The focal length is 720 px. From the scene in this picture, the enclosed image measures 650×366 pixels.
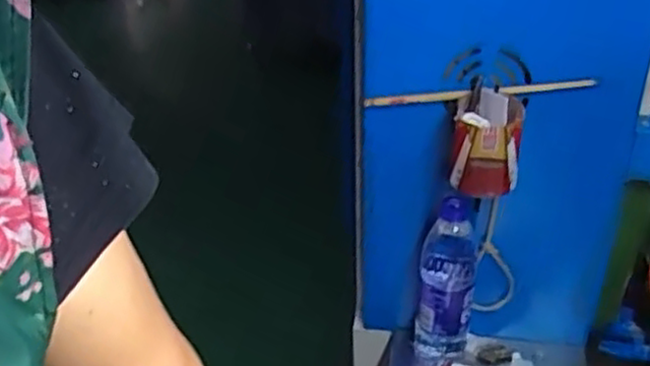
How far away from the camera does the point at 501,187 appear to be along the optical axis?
2.308 feet

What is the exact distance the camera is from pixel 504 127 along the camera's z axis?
0.665 metres

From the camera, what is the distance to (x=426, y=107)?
75.4 centimetres

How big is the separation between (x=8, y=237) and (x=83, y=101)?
0.213 ft

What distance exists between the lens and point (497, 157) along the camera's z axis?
0.687 meters

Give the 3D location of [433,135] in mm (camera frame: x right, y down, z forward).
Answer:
(117, -51, 774)

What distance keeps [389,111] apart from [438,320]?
9.60 inches

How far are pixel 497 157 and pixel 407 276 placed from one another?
0.239 m

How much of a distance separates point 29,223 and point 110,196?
52mm

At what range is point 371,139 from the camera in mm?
819

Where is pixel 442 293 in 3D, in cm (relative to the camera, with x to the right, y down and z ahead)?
(13.1, 12.3, 79.5)

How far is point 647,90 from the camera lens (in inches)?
29.08

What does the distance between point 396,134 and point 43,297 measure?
581mm

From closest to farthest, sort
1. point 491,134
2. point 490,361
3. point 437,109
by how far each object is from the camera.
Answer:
point 491,134, point 437,109, point 490,361

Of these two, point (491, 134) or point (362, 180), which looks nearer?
point (491, 134)

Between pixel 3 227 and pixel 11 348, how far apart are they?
3.8 centimetres

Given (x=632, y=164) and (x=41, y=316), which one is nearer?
(x=41, y=316)

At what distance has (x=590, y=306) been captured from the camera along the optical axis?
1.019 metres

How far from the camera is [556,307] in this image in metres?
1.044

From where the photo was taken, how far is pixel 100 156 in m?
0.278

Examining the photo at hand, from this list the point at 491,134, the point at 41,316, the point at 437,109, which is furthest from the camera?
the point at 437,109

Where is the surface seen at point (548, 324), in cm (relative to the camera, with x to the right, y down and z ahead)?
(32.9, 20.8, 104.5)

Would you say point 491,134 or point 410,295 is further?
point 410,295
